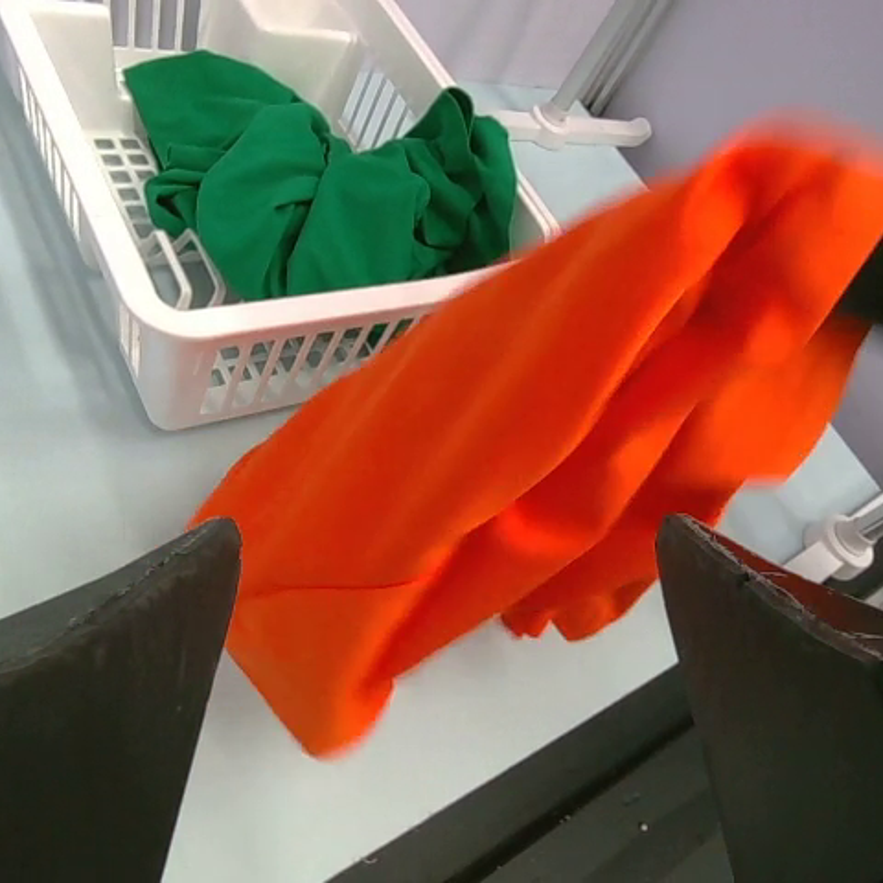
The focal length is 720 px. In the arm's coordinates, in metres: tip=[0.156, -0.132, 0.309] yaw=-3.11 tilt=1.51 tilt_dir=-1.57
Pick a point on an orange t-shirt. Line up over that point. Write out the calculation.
Orange t-shirt: pixel (655, 359)
Going straight down, the gripper lands at: (227, 789)
Error right in the image: about 0.071 m
Error up in the image: about 0.076 m
Image right, in the arm's axes = (cos(yaw), sin(yaw)) = (cos(-3.11), sin(-3.11)) = (-1.000, -0.032)
Image up, in the arm's axes = (-sin(yaw), cos(yaw)) = (0.032, -1.000)
Move = error right * image right + error up * image up = 0.071 * (-1.000, -0.032) + 0.076 * (0.032, -1.000) = (-0.069, -0.078) m
Goal = tip + move = (0.156, -0.132) + (-0.069, -0.078) = (0.087, -0.210) m
Distance to move = sqrt((-0.069)^2 + (-0.078)^2) = 0.104 m
Lined up before moving (within 0.02 m)? 0.104 >= 0.02, so no
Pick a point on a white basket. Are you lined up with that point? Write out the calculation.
White basket: pixel (210, 359)
Going straight down, the gripper lands at: (227, 789)
Error right in the image: about -0.059 m
Error up in the image: about 0.198 m
Image right, in the arm's axes = (cos(yaw), sin(yaw)) = (cos(-3.11), sin(-3.11)) = (-1.000, -0.032)
Image up, in the arm's axes = (-sin(yaw), cos(yaw)) = (0.032, -1.000)
Move = error right * image right + error up * image up = -0.059 * (-1.000, -0.032) + 0.198 * (0.032, -1.000) = (0.065, -0.196) m
Goal = tip + move = (0.156, -0.132) + (0.065, -0.196) = (0.221, -0.328) m
Distance to move = sqrt(0.065^2 + (-0.196)^2) = 0.206 m
Lined up (within 0.02 m)? 0.206 >= 0.02, so no
